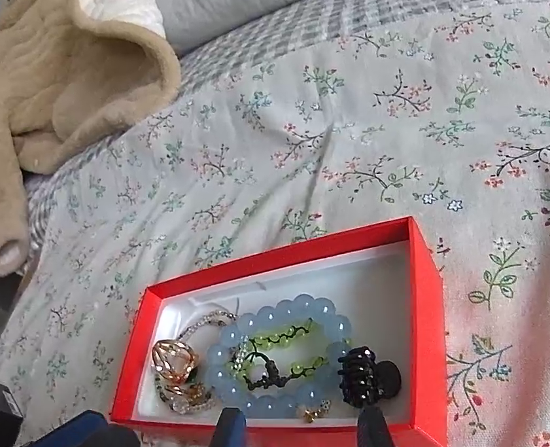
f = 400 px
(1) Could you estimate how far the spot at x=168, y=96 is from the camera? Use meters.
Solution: ~0.518m
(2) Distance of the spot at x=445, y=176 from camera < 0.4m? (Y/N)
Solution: Y
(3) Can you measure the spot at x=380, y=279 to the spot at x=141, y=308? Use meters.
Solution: ~0.155m
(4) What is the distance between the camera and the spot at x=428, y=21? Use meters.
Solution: ~0.348m
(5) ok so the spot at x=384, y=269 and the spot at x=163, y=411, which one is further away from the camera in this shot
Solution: the spot at x=163, y=411
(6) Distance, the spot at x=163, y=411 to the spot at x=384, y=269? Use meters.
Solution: ~0.148m
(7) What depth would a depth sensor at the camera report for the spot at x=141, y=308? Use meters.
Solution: ~0.247m
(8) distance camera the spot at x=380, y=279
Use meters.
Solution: ~0.175m
